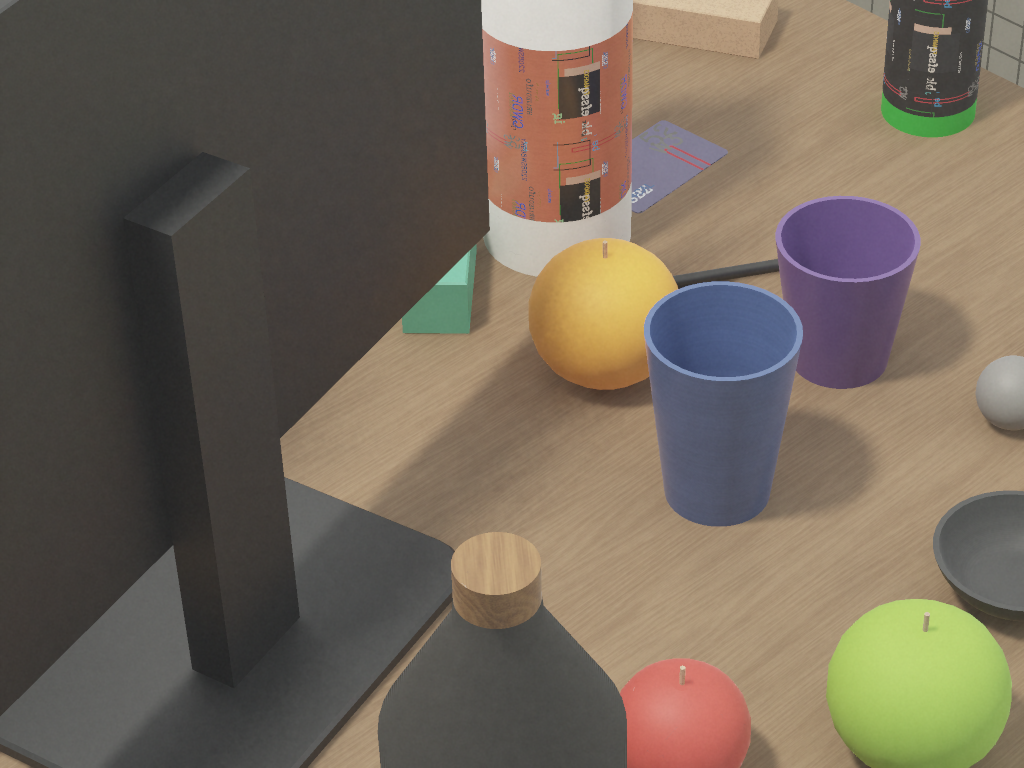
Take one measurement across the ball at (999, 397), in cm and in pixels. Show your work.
True size ≈ 3.7 cm
Endpoints: (999, 358), (999, 427)
Size in the image = 427 - 358 = 69 px
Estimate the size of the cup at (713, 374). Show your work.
True size ≈ 12.4 cm
Endpoints: (684, 517), (733, 282)
Size in the image = √((733 - 684)² + (517 - 282)²) = 240 px
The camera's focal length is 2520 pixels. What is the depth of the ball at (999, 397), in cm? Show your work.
Distance from the camera = focal length · true size / size in the image = 2520 · 3.7 / 69 = 135.1 cm
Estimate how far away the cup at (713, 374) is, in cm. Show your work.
Distance from the camera = focal length · true size / size in the image = 2520 · 12.4 / 240 = 130.2 cm
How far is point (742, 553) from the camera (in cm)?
128.4
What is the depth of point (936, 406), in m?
1.368
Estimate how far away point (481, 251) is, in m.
1.485
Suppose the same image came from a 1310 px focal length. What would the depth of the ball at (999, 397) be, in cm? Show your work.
Distance from the camera = focal length · true size / size in the image = 1310 · 3.7 / 69 = 70.2 cm
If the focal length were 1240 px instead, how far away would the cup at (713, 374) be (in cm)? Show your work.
Distance from the camera = focal length · true size / size in the image = 1240 · 12.4 / 240 = 64.1 cm
